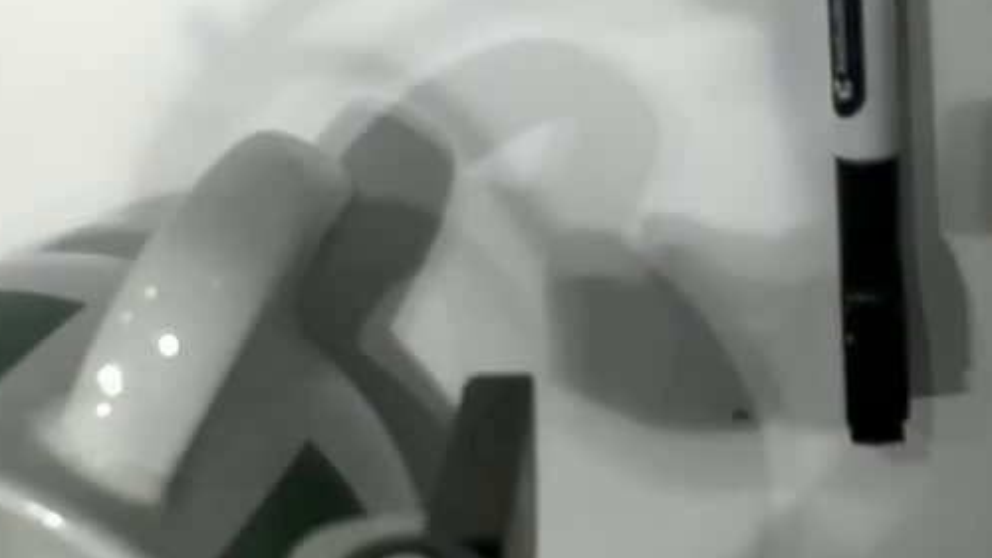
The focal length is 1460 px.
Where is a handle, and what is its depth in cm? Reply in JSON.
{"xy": [227, 253], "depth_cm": 18.1}
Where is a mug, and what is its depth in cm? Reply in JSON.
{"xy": [76, 425], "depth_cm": 17.8}
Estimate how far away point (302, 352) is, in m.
0.231
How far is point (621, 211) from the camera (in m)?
0.246
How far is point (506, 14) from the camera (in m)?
0.233
